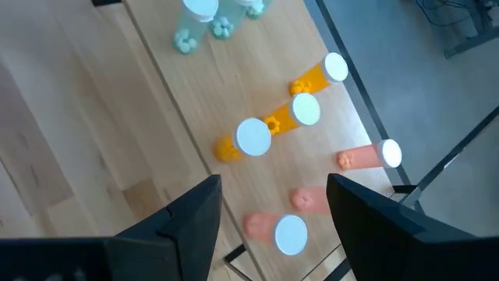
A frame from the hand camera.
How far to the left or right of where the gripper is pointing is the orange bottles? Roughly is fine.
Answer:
12 millimeters left.
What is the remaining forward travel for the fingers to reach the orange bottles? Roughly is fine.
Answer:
68 millimeters.
